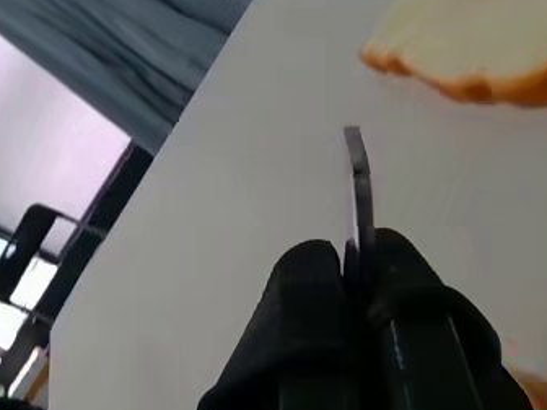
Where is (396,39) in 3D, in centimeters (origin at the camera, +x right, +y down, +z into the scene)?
(4.8, -6.4, 24.8)

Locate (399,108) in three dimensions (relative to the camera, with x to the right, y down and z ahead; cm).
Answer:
(4.9, -3.7, 24.5)

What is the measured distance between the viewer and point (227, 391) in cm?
6.5

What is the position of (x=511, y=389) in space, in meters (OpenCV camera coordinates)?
(0.025, 0.019, 0.067)

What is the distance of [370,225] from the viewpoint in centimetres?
8.0

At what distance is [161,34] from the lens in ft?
4.101

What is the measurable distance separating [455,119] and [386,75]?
66 millimetres

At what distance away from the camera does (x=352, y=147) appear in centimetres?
9.2

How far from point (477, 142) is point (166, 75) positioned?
114.9cm

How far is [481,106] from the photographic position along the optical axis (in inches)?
7.89

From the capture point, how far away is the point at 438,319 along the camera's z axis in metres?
0.070

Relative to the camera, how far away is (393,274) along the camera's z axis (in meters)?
0.076

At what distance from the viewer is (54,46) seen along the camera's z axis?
4.045 feet

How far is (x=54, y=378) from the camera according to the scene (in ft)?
1.679
